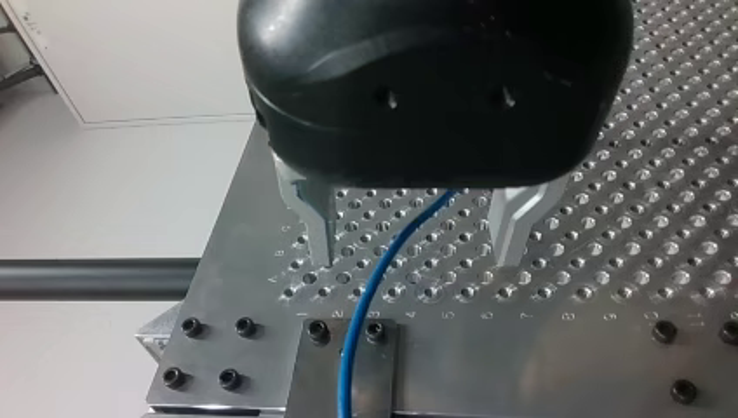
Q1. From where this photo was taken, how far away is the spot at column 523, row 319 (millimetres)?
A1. 273 millimetres

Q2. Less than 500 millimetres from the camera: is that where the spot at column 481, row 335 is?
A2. yes

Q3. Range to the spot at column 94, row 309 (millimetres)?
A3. 1260 millimetres

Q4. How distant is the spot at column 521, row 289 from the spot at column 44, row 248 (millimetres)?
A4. 1459 millimetres

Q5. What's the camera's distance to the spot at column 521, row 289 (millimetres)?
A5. 285 millimetres

